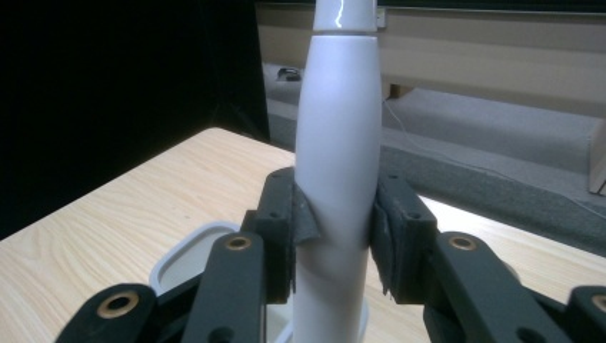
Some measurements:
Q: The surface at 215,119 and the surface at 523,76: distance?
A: 1270 millimeters
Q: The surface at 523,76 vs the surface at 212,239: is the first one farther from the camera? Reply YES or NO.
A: YES
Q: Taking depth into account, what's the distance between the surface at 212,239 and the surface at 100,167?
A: 775 millimeters
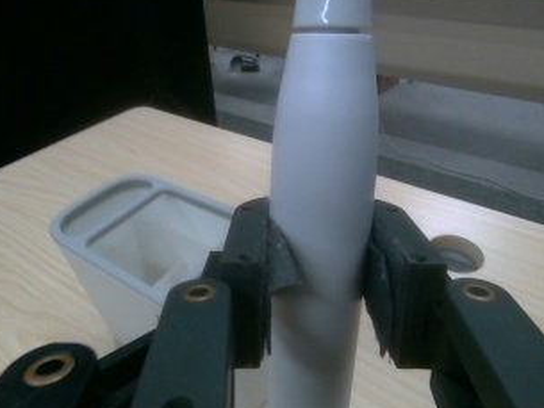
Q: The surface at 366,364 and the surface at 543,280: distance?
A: 181 millimeters
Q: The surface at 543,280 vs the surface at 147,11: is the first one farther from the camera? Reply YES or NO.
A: NO
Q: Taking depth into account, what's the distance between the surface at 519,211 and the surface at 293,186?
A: 1610 millimeters
